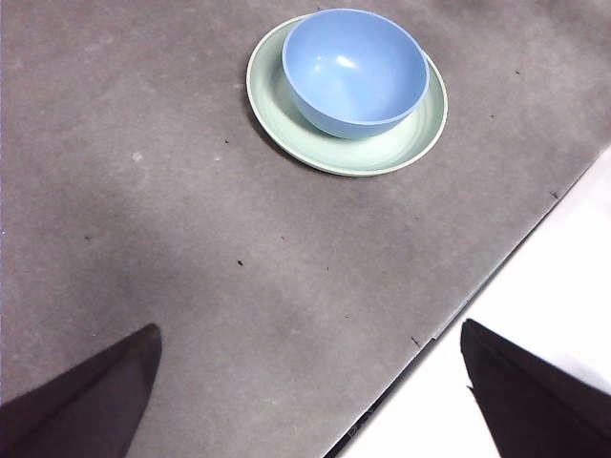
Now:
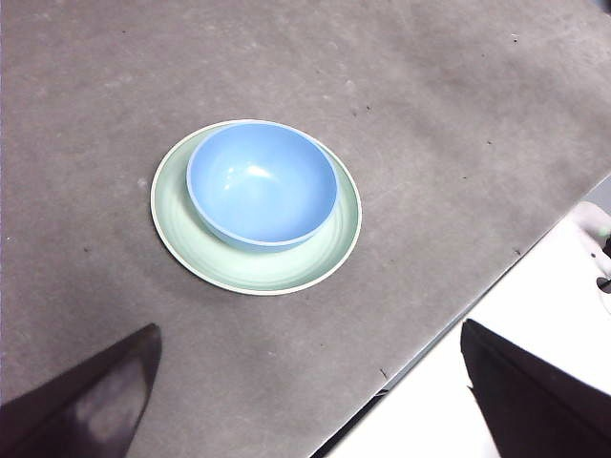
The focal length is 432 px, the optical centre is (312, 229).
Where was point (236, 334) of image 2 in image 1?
[255, 314]
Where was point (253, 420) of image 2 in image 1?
[282, 402]
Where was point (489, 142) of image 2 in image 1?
[517, 72]
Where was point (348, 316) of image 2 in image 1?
[374, 283]
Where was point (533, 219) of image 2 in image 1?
[570, 157]
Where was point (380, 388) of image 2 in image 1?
[410, 360]
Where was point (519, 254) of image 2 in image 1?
[557, 197]
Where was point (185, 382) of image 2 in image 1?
[207, 369]
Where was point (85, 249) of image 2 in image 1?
[86, 237]
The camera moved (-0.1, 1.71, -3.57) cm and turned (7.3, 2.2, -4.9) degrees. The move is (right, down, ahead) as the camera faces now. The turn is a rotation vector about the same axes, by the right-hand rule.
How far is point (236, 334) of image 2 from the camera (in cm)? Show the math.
Same point in image 1: (255, 314)
Lens distortion: small
With the camera's turn undone = (255, 314) rotated by (-7.3, -2.2, 4.9) degrees = (226, 367)
Disparity in y = 367 − 334 = 33 px
Pixels from centre = 367 − 229 = 138 px
Depth = (focal length × move down − pixels from centre × move ahead) ÷ disparity = (432 × 1.71 − 138 × (-3.57)) ÷ 33 = (738.72 − (-492.66)) ÷ 33 = 1231.38 ÷ 33 = 37.3 cm
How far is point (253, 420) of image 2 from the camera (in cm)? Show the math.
Same point in image 1: (282, 402)
Lens distortion: small
With the camera's turn undone = (282, 402) rotated by (-7.3, -2.2, 4.9) degrees = (245, 466)
Disparity in y = 466 − 420 = 46 px
Pixels from centre = 466 − 229 = 237 px
Depth = (focal length × move down − pixels from centre × move ahead) ÷ disparity = (432 × 1.71 − 237 × (-3.57)) ÷ 46 = (738.72 − (-846.09)) ÷ 46 = 1584.81 ÷ 46 = 34.5 cm
